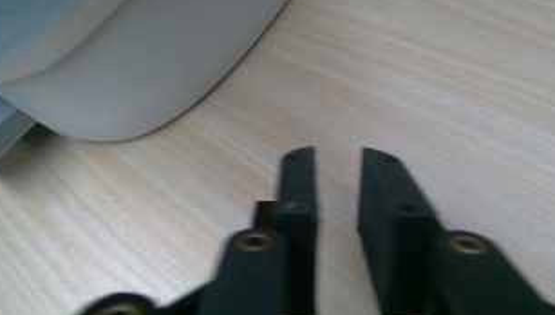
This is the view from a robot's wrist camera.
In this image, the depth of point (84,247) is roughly 16 centimetres.
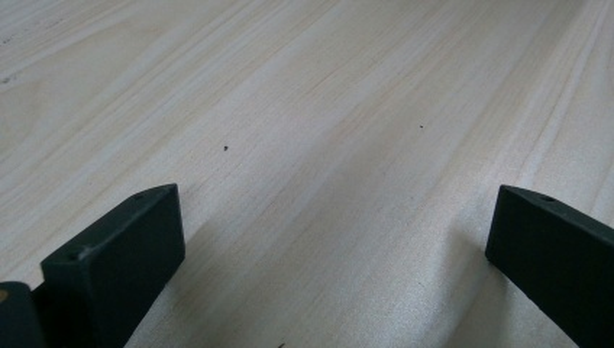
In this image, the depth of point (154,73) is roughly 13 centimetres.
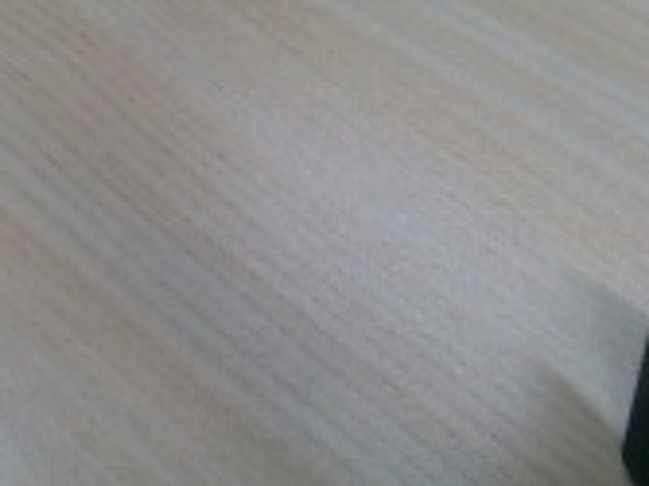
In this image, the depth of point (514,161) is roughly 12 centimetres.
